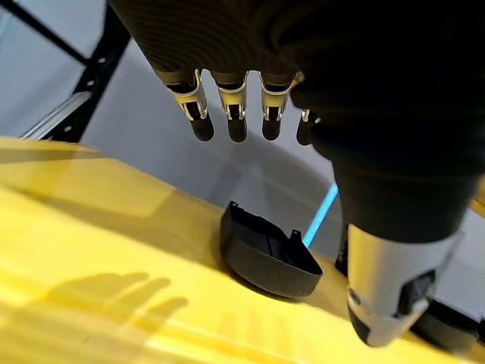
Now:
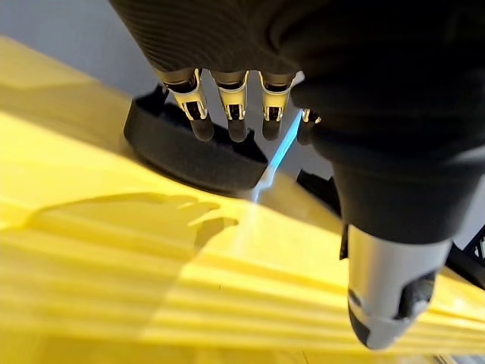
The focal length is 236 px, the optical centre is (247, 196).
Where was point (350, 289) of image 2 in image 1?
on the gripper
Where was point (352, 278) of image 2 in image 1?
on the gripper
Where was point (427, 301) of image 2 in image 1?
on the gripper
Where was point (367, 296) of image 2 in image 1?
on the gripper
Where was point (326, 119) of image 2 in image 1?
on the gripper
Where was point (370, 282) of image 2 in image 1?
on the gripper
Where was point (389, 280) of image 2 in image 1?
on the gripper
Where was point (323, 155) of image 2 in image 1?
on the gripper
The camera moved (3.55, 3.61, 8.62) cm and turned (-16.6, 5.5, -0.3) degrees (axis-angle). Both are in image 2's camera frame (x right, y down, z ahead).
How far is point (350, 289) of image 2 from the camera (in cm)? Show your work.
In image 1: it moves with the camera, so can't triangulate
Depth ≈ 8.2 cm
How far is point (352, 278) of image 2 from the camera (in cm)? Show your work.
In image 1: it moves with the camera, so can't triangulate
Depth ≈ 7.8 cm
